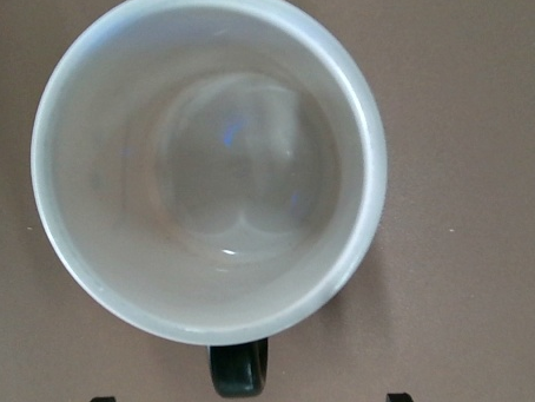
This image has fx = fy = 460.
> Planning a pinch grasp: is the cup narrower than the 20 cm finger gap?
yes
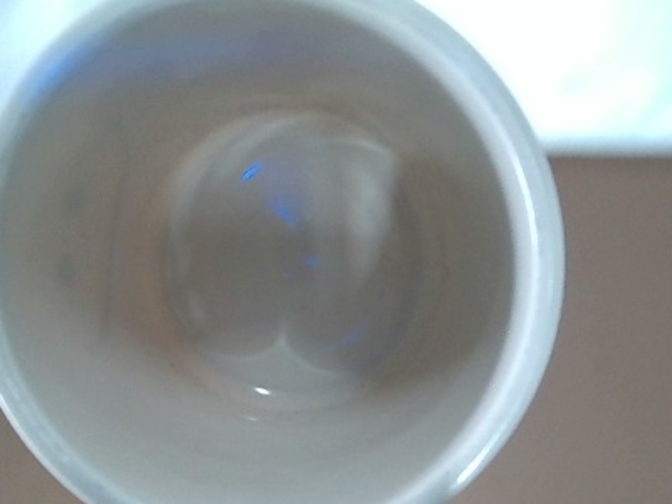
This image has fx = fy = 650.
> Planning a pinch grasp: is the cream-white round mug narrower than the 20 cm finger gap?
yes
